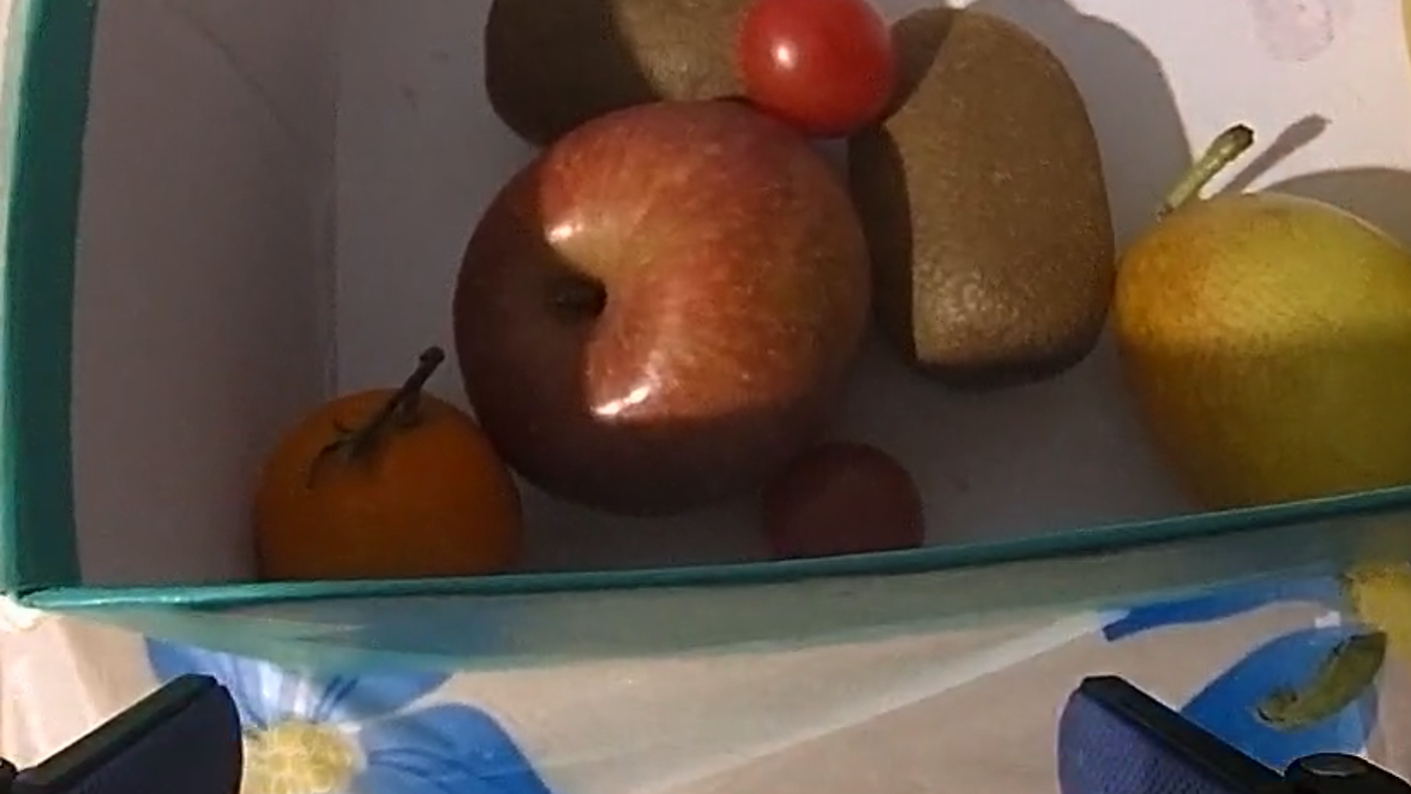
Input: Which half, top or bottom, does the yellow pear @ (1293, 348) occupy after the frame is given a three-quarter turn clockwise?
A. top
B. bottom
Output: A. top
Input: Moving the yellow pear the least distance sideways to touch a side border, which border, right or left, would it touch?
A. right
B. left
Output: A. right
